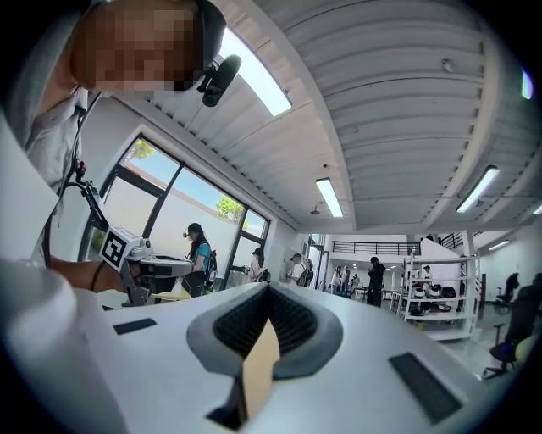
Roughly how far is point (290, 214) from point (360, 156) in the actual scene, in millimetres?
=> 2449
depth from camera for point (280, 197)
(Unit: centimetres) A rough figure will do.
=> 301
